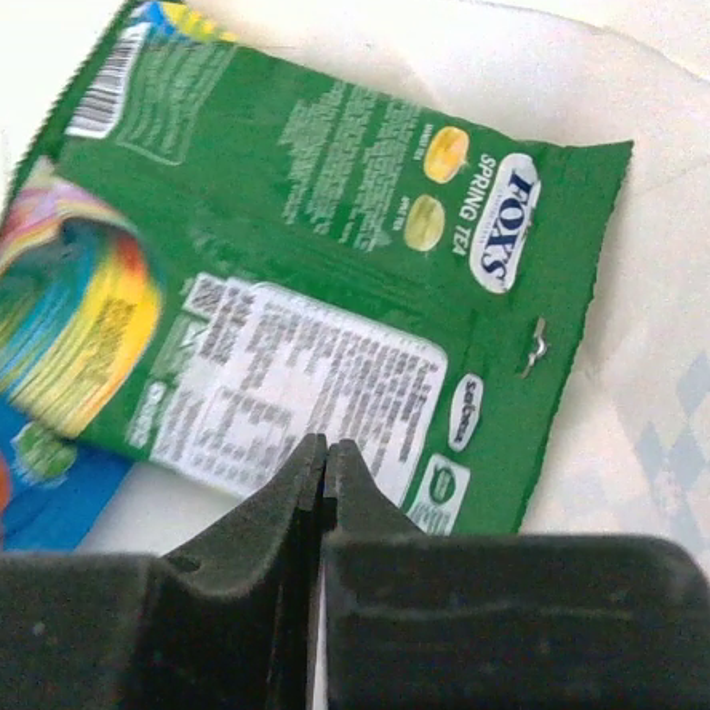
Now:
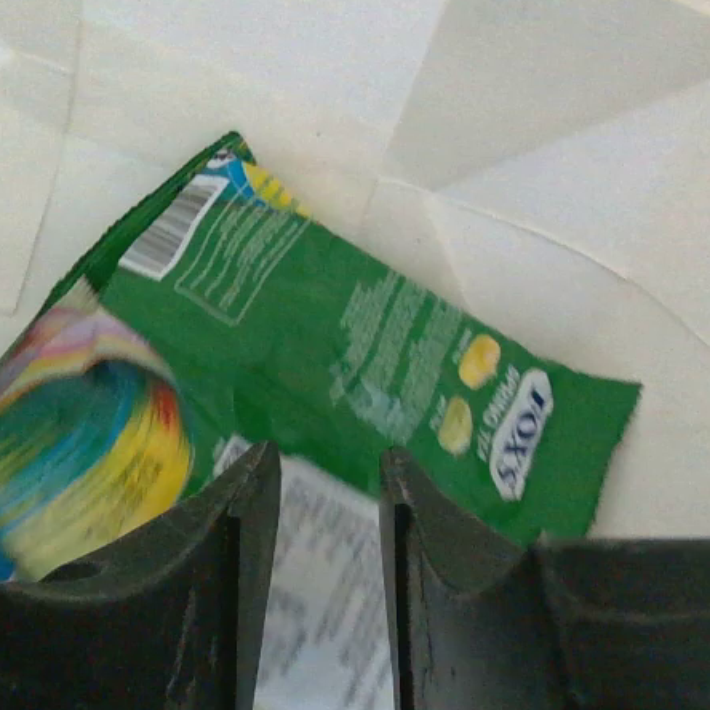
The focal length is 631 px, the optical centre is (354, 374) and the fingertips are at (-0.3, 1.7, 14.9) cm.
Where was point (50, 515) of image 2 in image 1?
[46, 367]
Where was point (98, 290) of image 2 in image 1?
[54, 162]
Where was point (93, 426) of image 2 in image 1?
[65, 282]
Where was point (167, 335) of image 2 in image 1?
[119, 188]
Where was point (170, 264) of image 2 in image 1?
[111, 121]
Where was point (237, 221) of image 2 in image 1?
[163, 62]
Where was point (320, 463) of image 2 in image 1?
[289, 285]
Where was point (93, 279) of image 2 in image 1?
[50, 153]
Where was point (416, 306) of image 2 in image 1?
[368, 110]
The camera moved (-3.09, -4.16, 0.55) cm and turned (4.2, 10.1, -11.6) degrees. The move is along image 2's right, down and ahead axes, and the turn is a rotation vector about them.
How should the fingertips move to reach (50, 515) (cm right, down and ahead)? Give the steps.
Match in image 1: (46, 367)
Lens distortion: small
With the camera's turn undone = (46, 367) rotated by (-4.2, -10.1, 11.6) degrees = (-101, 334)
Shift in y = 334 - 515 = -181 px
Pixels from centre = 334 - 374 = -40 px
Depth = (focal length × move down - pixels from centre × move ahead) / shift = (631 × (-4.16) - (-40) × 0.55) / (-181) = (-2624.96 - (-22)) / (-181) = -2602.96 / (-181) = 14.4 cm
Right of the camera = (x - centre x) × depth / focal length = (50 - 354) × 14.4 / 631 = -6.9 cm
Down from the camera = (y - centre y) × depth / focal length = (515 - 374) × 14.4 / 631 = 3.2 cm
Offset = (right, down, depth) - fingertips = (-6.9, 3.2, 14.4) - (-0.3, 1.7, 14.9) = (-6.6, 1.5, -0.5) cm
Between the fingers? no
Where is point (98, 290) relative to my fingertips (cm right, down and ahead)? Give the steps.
Match in image 1: (54, 162)
Lens distortion: small
With the camera's turn undone = (54, 162) rotated by (-4.2, -10.1, 11.6) degrees = (-35, 123)
Shift in y = 123 - 290 = -167 px
Pixels from centre = 123 - 374 = -251 px
Depth = (focal length × move down - pixels from centre × move ahead) / shift = (631 × (-4.16) - (-251) × 0.55) / (-167) = (-2624.96 - (-138.05)) / (-167) = -2486.91 / (-167) = 14.9 cm
Right of the camera = (x - centre x) × depth / focal length = (98 - 354) × 14.9 / 631 = -6.0 cm
Down from the camera = (y - centre y) × depth / focal length = (290 - 374) × 14.9 / 631 = -2.0 cm
Offset = (right, down, depth) - fingertips = (-6.0, -2.0, 14.9) - (-0.3, 1.7, 14.9) = (-5.7, -3.7, 0.0) cm
Between the fingers? no
